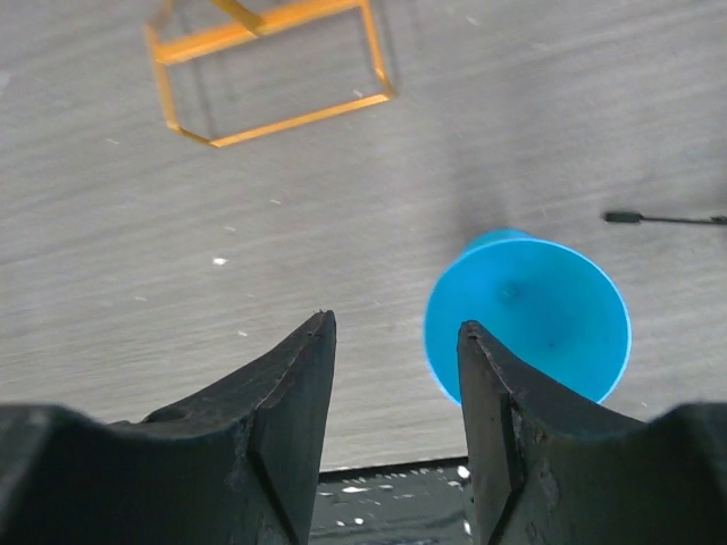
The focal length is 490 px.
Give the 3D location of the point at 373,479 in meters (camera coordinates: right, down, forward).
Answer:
(0.009, 0.172, 0.405)

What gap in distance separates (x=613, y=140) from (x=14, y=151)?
0.48m

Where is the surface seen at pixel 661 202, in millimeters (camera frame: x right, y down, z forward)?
(208, -49, 325)

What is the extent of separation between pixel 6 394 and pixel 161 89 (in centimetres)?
32.4

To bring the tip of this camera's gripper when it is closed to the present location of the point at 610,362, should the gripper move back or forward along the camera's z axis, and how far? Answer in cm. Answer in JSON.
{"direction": "forward", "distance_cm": 4.3}

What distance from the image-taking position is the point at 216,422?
73 mm

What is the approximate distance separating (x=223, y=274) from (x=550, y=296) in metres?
0.28

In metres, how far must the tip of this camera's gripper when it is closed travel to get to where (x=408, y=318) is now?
0.23

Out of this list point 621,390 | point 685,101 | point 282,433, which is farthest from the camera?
point 621,390

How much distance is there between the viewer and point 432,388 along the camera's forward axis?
0.38 m

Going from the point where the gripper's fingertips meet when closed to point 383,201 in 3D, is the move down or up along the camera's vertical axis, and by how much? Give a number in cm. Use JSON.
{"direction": "up", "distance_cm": 7.1}

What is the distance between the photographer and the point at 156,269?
424 mm

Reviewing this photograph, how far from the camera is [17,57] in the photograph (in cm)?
42.6

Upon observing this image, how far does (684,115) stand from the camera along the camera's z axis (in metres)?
0.32

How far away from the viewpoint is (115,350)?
17.53 inches

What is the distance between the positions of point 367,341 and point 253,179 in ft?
0.51

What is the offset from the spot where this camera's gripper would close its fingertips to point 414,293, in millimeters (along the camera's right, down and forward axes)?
(30, -1, 227)

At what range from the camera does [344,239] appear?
0.38m

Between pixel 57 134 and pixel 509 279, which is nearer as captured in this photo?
pixel 509 279

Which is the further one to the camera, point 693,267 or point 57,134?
point 57,134

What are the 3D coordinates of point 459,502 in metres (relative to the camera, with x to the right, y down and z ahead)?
(0.078, 0.186, 0.390)

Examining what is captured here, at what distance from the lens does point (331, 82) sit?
14.49 inches

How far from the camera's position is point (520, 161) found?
34.4cm

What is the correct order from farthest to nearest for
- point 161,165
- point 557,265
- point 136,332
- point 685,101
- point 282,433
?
point 136,332
point 161,165
point 685,101
point 557,265
point 282,433

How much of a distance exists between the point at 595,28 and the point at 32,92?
445 millimetres

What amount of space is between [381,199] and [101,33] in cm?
26.1

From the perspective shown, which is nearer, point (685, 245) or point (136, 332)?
point (685, 245)
